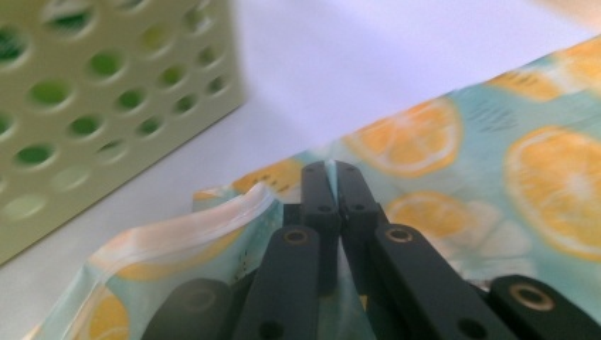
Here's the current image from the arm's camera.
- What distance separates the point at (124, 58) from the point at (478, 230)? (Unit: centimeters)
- roughly 12cm
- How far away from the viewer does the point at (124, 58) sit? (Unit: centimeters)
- roughly 9cm
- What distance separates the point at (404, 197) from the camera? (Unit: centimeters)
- roughly 10cm
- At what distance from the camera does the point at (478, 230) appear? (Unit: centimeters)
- roughly 9cm
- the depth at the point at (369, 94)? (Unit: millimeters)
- roughly 147mm
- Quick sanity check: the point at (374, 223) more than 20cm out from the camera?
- no
